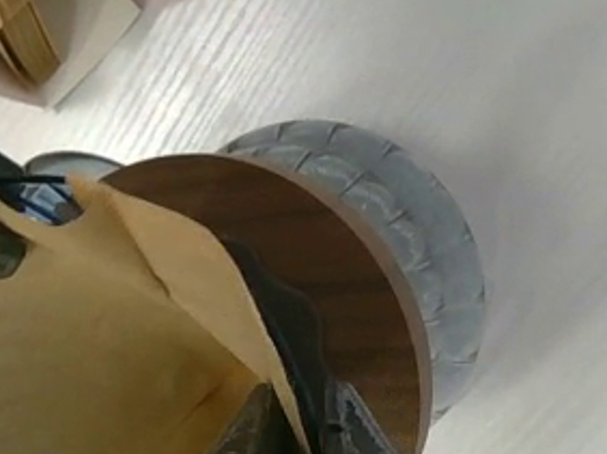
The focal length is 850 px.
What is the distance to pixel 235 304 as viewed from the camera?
125 mm

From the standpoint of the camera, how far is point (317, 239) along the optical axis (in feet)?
0.569

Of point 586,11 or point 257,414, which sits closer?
point 257,414

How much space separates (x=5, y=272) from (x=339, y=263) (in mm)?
64

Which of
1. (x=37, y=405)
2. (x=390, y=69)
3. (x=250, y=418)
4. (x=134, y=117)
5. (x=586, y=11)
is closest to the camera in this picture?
(x=250, y=418)

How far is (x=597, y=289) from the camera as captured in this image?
0.824 feet

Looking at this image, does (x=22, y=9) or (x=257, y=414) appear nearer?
(x=257, y=414)

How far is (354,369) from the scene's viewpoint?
171mm

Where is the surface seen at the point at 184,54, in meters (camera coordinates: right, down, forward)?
(-0.041, -0.059, 0.296)

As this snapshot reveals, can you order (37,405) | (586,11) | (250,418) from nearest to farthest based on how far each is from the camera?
(250,418) → (37,405) → (586,11)

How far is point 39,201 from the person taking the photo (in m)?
0.128

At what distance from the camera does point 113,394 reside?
16.9 cm

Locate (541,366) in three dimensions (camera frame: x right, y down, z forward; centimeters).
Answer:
(7.4, 4.4, 25.9)

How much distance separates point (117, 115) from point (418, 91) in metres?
0.111

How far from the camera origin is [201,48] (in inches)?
11.56

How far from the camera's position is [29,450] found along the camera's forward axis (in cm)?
16.5

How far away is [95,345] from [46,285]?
18mm

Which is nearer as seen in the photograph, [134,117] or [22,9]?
[22,9]

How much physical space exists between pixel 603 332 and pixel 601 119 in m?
0.064

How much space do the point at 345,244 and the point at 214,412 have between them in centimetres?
4.5

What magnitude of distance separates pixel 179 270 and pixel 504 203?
0.514 feet

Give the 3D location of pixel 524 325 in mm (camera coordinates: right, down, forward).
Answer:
(69, 31, 260)

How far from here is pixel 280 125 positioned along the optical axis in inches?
11.10
